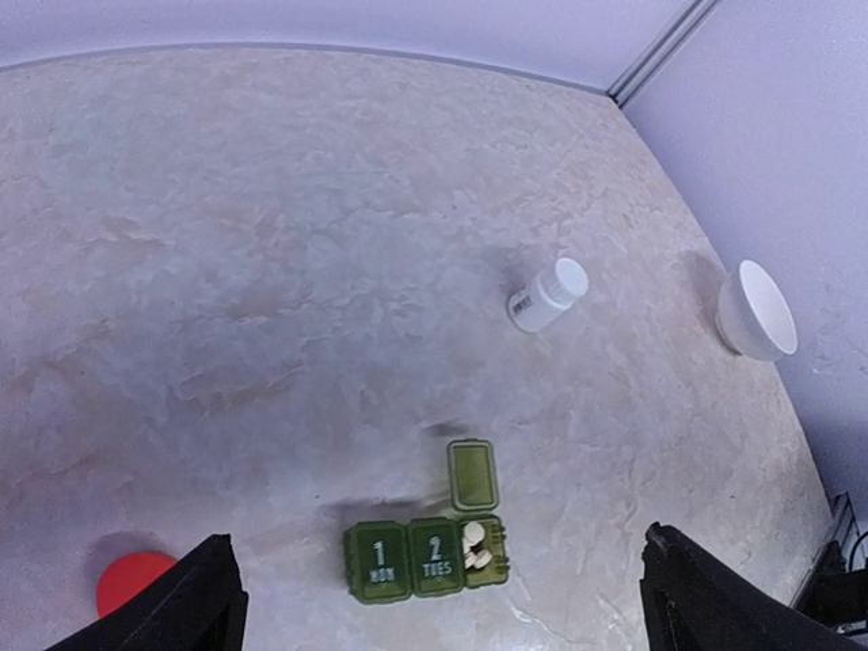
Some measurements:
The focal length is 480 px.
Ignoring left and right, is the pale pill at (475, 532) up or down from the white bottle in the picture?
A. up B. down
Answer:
B.
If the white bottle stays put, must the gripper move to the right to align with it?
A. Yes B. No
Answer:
A.
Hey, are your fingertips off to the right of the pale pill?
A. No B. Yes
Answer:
A.
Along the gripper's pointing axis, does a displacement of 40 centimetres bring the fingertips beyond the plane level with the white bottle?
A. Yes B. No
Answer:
A.
